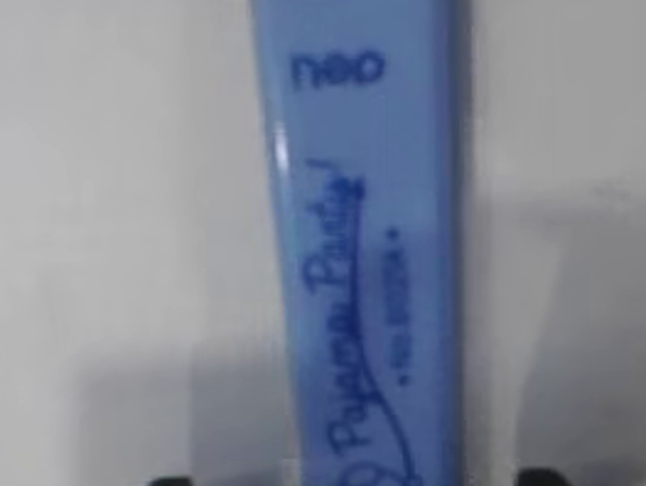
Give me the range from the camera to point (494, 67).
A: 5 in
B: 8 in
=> A
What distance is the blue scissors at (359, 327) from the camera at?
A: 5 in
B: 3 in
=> A
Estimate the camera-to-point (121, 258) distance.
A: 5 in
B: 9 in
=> A
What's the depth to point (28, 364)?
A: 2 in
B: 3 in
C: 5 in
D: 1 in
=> C
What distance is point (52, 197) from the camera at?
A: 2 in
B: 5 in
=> B
